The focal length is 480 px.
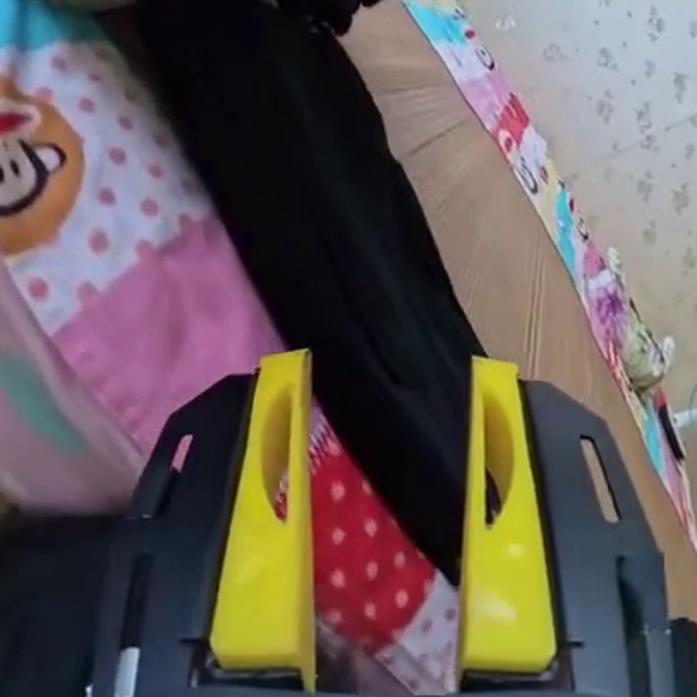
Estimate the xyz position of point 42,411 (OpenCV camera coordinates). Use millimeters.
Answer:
(-136, 26, 191)

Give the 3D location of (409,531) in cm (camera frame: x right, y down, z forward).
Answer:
(2.9, 9.0, 22.7)

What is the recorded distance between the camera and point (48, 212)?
0.163 meters

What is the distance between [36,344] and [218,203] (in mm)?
102

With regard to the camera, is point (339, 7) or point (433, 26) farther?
point (433, 26)

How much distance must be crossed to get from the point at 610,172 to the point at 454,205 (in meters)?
1.196

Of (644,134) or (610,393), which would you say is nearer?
(610,393)

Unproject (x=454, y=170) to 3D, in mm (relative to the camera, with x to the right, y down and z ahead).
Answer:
(130, -225, 579)

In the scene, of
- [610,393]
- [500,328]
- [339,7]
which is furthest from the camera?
[610,393]

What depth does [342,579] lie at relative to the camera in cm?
20.3

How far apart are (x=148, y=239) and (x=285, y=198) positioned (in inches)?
2.45

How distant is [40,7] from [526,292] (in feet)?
1.959

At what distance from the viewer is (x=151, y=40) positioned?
0.218 meters

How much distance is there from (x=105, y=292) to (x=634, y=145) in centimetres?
163.5

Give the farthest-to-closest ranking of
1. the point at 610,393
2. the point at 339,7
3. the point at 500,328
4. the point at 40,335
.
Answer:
1. the point at 610,393
2. the point at 500,328
3. the point at 339,7
4. the point at 40,335

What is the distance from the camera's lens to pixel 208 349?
0.195m

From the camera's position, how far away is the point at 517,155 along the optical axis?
3.393ft

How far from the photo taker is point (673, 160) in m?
1.268

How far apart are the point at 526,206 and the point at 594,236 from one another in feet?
2.765

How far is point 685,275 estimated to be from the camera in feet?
4.685

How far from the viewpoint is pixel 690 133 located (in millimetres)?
1202

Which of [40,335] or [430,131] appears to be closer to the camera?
[40,335]

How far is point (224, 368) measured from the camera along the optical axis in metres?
0.198
